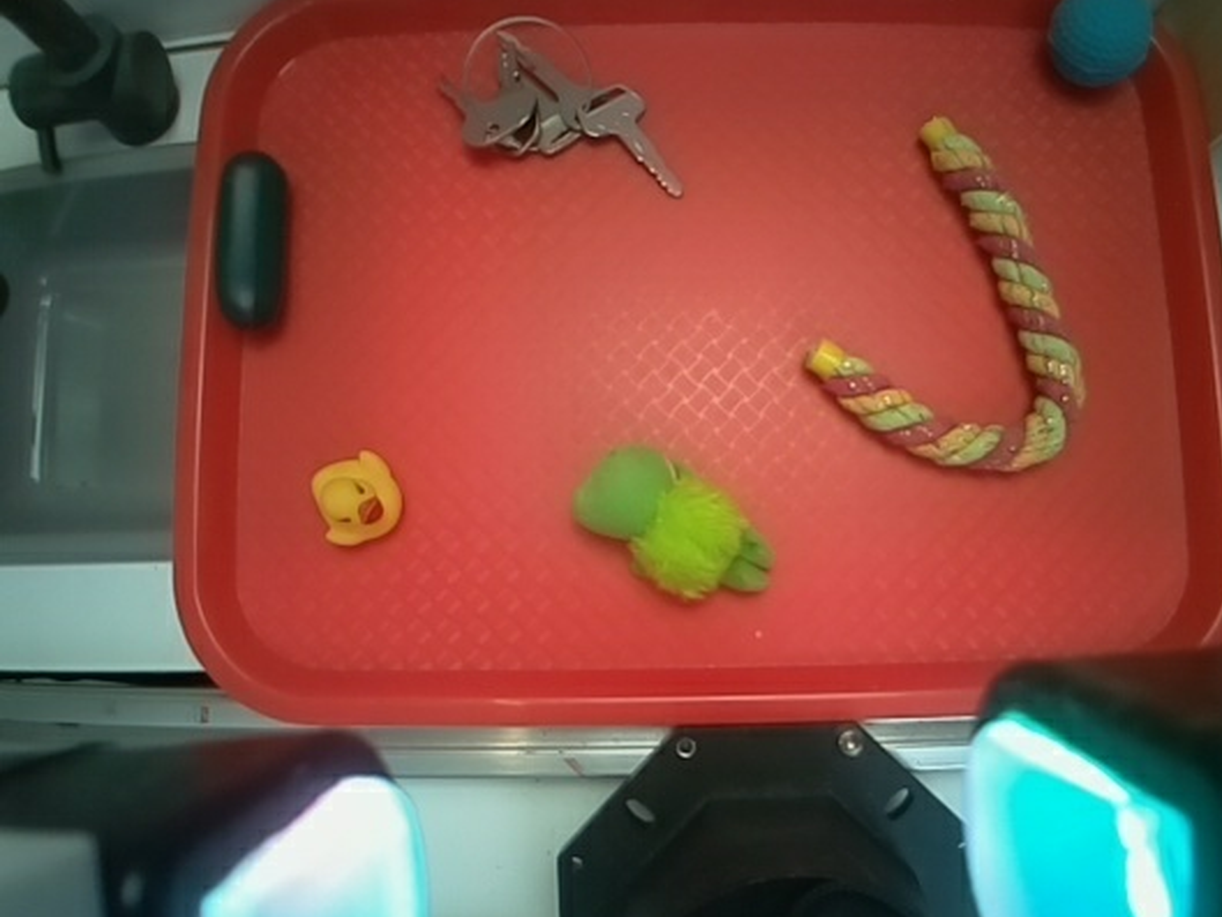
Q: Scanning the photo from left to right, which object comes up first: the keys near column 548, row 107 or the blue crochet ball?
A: the keys
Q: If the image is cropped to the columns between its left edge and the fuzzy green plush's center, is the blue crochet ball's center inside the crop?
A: no
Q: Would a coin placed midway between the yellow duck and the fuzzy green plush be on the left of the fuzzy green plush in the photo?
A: yes
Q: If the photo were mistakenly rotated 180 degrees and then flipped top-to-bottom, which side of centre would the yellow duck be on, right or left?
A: right
